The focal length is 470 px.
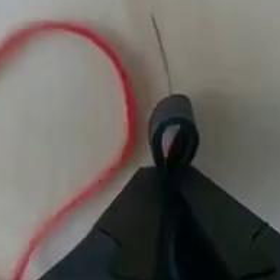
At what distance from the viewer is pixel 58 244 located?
0.12 metres

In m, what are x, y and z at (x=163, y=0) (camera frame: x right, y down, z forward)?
(0.005, -0.033, 0.108)

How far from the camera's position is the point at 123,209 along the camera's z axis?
0.08 m

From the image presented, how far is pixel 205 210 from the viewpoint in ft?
0.27

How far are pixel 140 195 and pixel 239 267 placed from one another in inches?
1.14

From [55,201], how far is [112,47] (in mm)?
41

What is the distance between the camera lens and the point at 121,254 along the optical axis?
0.07m

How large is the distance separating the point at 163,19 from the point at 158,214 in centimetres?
5.0

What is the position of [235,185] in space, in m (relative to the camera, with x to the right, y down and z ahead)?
(0.024, 0.011, 0.119)

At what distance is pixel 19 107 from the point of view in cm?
11.3

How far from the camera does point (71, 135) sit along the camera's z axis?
11.5 cm

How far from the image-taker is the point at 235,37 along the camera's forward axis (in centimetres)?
11.0

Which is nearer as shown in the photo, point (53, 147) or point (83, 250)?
point (83, 250)

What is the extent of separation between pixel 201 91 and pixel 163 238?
0.05 m

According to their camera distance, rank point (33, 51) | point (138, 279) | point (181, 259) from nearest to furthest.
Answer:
point (138, 279)
point (181, 259)
point (33, 51)

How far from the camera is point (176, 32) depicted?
11.0 centimetres

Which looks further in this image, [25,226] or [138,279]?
[25,226]
